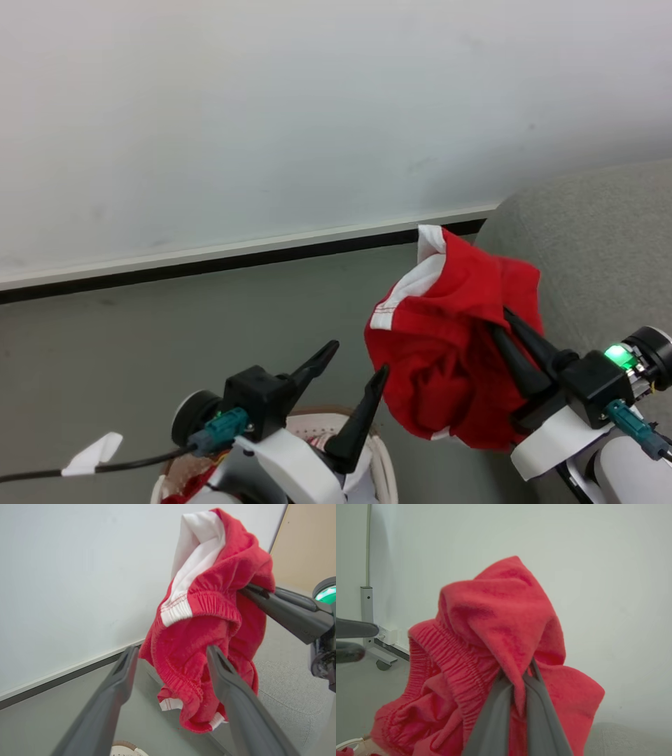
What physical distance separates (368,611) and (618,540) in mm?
1044

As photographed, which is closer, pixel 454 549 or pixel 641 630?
pixel 641 630

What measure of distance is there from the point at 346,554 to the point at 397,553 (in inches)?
7.86

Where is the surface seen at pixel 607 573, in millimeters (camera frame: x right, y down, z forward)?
(330, -183, 526)

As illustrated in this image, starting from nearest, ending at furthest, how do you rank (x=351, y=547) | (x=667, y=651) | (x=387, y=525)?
(x=667, y=651) → (x=351, y=547) → (x=387, y=525)

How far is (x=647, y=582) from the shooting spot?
1.579 ft

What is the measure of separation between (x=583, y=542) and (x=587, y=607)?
20.9 centimetres

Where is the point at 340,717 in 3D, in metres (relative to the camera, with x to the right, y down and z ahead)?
(-0.576, 0.308, 0.601)

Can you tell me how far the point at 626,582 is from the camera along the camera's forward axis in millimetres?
506

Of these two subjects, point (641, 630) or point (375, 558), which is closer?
point (641, 630)

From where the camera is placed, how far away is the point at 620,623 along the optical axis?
0.531 metres

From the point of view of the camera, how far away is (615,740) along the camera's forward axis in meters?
0.332

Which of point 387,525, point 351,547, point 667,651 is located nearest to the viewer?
point 667,651

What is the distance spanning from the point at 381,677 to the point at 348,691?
0.434 feet

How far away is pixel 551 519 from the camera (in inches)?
22.32

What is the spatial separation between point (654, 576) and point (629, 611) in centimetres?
12.0

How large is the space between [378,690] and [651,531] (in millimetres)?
1152

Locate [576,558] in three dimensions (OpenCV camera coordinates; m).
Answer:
(0.238, -0.235, 0.557)

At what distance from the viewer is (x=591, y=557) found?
21.15 inches

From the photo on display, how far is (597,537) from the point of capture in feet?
1.706

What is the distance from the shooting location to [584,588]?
56.3cm

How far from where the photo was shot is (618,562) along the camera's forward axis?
0.507m
